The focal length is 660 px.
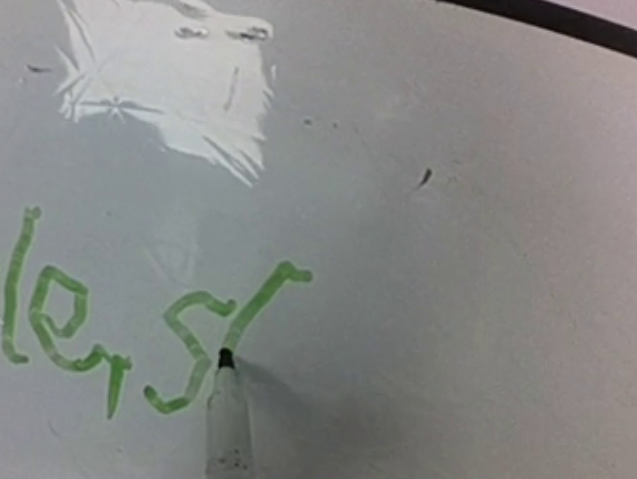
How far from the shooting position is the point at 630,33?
0.120 m

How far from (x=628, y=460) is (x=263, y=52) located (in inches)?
4.91

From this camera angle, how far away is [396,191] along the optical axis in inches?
4.90

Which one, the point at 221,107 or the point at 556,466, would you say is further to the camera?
the point at 556,466

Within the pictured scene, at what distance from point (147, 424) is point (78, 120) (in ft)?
0.219

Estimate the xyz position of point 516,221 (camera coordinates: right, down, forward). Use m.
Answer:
(0.039, -0.004, 0.127)

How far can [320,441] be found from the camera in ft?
0.451

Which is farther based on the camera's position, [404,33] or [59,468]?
[59,468]

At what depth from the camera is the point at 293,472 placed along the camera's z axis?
139mm

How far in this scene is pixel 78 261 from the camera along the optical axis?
12.7 centimetres

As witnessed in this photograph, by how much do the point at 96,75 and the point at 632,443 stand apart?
0.144 m

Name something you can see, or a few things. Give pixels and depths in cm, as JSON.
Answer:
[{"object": "whiteboard", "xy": [493, 375], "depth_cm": 13.5}, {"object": "marker", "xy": [225, 470], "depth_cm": 10.7}]

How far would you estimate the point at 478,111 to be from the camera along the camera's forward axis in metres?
0.121

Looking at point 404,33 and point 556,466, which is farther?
point 556,466

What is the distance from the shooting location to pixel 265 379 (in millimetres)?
133

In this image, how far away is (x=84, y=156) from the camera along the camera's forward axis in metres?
0.122

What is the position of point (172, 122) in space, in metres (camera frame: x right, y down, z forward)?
(-0.027, -0.022, 0.121)
